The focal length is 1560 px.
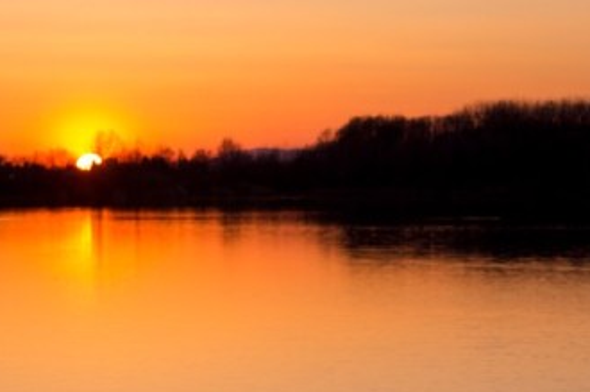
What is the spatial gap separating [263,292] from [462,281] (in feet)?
20.0

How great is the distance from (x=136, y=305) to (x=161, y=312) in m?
2.17

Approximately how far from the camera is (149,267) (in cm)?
5274

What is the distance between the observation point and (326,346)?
29.2m

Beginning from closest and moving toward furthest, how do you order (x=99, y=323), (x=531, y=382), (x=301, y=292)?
(x=531, y=382), (x=99, y=323), (x=301, y=292)

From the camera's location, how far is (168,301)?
1519 inches

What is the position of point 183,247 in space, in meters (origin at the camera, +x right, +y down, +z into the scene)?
(-4.67, 2.17, 65.29)

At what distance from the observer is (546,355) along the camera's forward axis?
27.8 metres

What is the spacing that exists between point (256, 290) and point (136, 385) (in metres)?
18.0

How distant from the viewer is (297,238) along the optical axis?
71485 mm

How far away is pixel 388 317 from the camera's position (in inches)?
1351

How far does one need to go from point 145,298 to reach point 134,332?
825 centimetres

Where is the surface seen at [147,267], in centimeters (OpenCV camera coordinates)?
(-498, 242, 5274)

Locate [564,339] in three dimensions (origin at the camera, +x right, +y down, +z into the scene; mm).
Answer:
(5206, 2768, 30240)

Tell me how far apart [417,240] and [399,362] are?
4109 cm

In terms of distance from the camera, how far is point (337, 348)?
29.0 metres

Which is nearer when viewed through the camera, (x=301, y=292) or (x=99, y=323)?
(x=99, y=323)

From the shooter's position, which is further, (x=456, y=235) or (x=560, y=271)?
(x=456, y=235)

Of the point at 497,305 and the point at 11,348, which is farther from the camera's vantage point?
the point at 497,305

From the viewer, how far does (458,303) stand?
1474 inches

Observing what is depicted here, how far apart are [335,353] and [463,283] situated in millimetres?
15495

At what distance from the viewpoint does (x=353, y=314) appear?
116 ft

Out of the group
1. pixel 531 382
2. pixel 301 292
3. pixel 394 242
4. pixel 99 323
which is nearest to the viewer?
pixel 531 382
